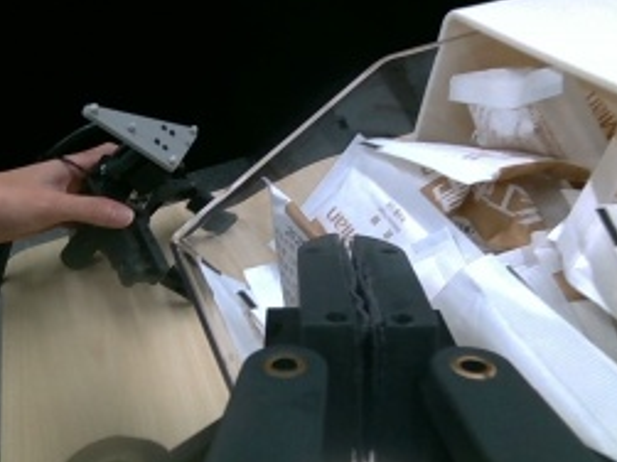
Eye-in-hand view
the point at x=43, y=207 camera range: 14.9 inches
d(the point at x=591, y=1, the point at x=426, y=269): 4.3 inches
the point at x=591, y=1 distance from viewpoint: 6.8 inches
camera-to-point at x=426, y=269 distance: 5.4 inches
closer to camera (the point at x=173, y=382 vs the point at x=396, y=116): the point at x=396, y=116
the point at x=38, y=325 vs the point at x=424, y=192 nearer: the point at x=424, y=192
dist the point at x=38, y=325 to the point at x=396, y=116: 14.4 inches
